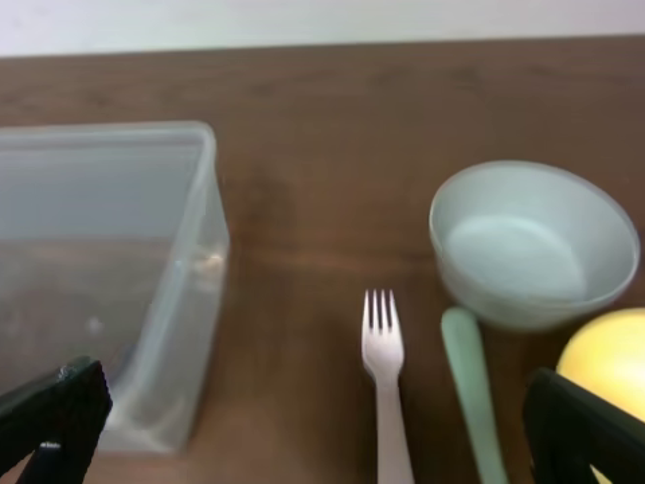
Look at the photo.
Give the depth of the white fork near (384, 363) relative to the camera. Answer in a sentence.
I'd estimate 0.27 m.
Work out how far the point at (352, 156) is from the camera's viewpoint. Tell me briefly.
Around 0.40 m.
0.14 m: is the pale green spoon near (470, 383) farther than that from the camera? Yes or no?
yes
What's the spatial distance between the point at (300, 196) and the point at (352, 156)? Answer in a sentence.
I'd say 0.07 m.
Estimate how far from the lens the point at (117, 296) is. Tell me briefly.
Roughly 0.32 m.
